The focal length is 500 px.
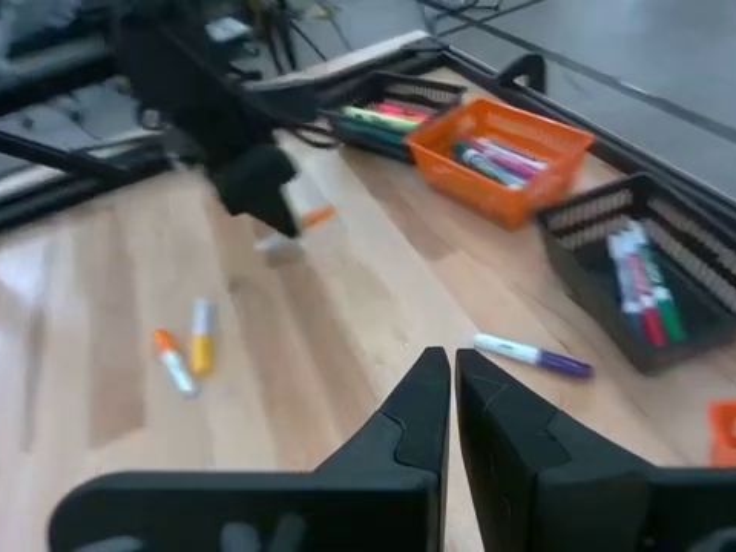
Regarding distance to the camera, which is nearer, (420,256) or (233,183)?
(233,183)

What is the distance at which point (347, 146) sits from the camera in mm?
638

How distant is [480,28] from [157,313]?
3.156 metres

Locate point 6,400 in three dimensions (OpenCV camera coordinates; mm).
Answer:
(-311, 108, 447)

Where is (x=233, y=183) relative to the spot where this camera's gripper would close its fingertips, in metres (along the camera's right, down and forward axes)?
(-0.114, -0.086, 0.257)

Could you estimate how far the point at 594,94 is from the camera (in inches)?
88.63

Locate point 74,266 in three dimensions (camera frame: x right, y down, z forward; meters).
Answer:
(-0.326, -0.011, 0.574)

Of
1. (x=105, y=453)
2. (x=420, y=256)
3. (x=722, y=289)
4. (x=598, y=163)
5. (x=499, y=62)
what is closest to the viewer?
(x=722, y=289)

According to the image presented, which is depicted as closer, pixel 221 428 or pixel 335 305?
pixel 221 428

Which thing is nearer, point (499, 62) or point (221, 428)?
point (221, 428)

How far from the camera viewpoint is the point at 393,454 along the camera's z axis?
6.2cm

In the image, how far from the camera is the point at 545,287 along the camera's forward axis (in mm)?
403

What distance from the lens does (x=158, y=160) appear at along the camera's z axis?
2.244 ft

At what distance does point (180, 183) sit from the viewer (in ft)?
2.164

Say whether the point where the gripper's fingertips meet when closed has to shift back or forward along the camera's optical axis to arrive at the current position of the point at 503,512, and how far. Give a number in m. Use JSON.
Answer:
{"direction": "back", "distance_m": 0.037}

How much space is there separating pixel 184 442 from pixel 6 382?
0.209 meters

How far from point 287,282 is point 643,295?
307 millimetres

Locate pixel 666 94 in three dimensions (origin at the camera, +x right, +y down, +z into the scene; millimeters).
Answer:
(1329, -810, 2117)

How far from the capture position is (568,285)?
39.5cm

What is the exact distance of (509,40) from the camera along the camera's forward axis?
9.367 feet

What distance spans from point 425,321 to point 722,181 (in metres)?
1.774

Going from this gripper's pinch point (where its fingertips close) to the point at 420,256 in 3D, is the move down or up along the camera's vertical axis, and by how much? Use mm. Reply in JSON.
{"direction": "up", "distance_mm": 37}

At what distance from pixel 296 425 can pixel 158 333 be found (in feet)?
0.559

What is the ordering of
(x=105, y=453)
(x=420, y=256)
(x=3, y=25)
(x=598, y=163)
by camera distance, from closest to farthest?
(x=105, y=453)
(x=420, y=256)
(x=598, y=163)
(x=3, y=25)

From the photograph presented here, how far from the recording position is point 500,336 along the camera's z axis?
380 millimetres

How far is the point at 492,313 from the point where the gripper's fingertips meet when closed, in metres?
0.301

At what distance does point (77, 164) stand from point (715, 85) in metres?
2.492
